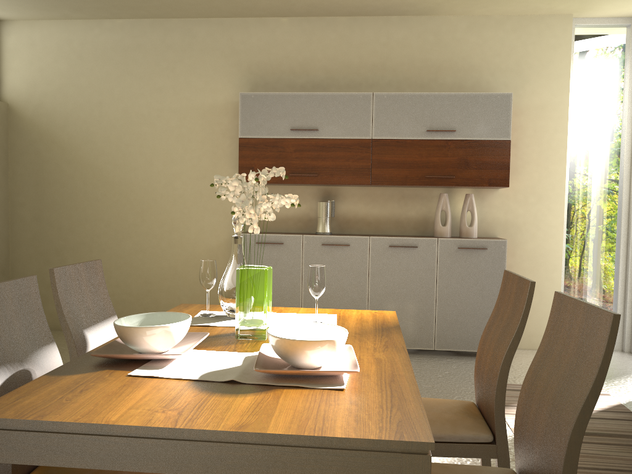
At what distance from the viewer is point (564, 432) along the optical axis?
4.40 feet

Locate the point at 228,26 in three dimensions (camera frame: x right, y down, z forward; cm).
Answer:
(-81, -195, 508)

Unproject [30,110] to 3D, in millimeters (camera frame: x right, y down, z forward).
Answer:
(-2757, -1219, 5287)

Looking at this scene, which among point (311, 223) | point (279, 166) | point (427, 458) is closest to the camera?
point (427, 458)

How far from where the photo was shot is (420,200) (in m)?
5.00

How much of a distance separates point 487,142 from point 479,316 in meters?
1.48

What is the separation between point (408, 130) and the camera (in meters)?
4.64

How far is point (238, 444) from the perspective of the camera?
113 cm

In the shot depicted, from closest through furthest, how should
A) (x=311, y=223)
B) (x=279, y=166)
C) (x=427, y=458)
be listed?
(x=427, y=458) < (x=279, y=166) < (x=311, y=223)

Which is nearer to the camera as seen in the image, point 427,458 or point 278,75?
point 427,458

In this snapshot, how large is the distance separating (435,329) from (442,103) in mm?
1928

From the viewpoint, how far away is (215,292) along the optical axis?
5.21 m

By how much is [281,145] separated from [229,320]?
110 inches

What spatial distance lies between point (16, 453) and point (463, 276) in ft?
13.0

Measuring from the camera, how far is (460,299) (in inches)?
184

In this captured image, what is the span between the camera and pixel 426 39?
4.92 metres

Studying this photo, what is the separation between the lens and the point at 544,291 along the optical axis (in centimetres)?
494

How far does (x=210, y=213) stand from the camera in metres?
5.18

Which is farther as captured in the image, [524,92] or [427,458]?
[524,92]

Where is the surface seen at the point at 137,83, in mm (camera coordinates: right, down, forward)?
(-1685, -1457, 5178)

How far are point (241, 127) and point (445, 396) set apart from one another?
2.76 meters

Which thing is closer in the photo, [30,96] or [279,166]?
[279,166]

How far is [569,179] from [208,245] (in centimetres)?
339
